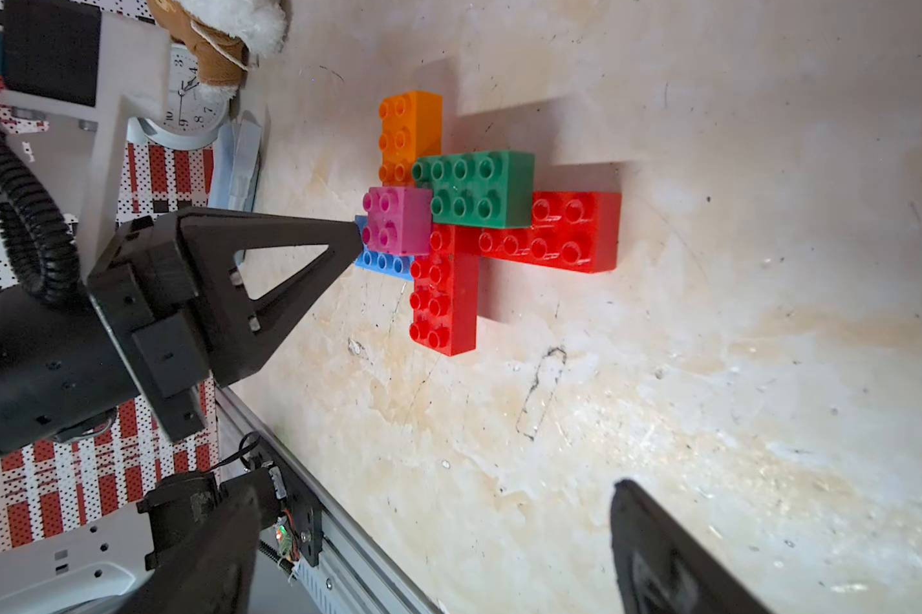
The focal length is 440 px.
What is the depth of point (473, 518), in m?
0.276
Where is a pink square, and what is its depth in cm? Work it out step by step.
Pixel: (396, 222)
Edge pixels: (367, 221), (432, 221)
Apparent size = 432 - 367 = 65 px
Actual size ~ 3.5 cm
Distance = focal length * actual size / apparent size = 440 * 3.5 / 65 = 23.7 cm
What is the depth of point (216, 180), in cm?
52.7
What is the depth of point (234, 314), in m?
0.185
